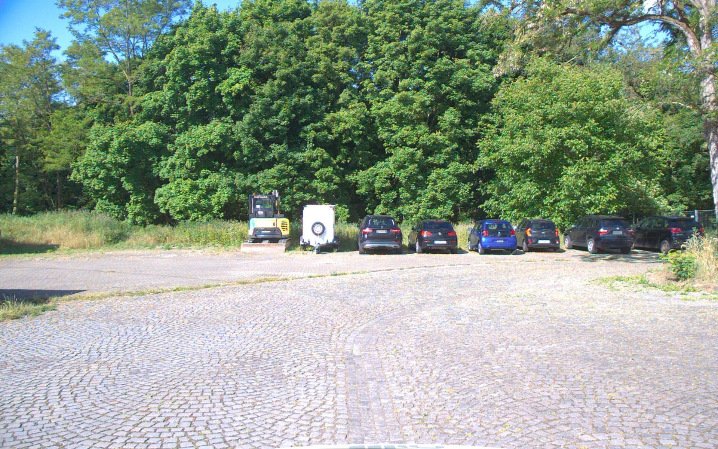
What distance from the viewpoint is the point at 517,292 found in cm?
1272

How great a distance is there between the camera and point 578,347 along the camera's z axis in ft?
22.5

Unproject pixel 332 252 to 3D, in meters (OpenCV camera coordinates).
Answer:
(-1.46, 1.36, 26.97)

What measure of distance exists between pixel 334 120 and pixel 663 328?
3275 centimetres

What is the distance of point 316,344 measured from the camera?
762cm

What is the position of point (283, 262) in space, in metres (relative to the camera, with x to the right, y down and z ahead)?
(-3.10, 1.49, 22.97)

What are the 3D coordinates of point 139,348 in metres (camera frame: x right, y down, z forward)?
(-2.72, 1.46, 7.29)

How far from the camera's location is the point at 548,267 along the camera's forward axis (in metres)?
19.4

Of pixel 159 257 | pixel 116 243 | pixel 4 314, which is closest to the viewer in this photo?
pixel 4 314

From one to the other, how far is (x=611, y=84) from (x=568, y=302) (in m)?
25.8

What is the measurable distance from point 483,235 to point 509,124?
38.8 feet

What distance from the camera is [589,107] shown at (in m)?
33.0

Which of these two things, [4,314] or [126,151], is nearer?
[4,314]

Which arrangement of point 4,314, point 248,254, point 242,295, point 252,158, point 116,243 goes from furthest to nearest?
point 252,158, point 116,243, point 248,254, point 242,295, point 4,314

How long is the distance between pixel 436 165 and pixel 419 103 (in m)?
5.93

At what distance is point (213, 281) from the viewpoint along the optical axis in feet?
52.1

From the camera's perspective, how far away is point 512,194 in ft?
123

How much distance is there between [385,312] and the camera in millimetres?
10152

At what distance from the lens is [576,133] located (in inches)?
1310

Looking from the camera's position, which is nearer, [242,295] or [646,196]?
[242,295]

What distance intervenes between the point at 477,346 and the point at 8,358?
5.39m

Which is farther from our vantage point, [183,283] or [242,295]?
[183,283]

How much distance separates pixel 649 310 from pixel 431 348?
4.19m
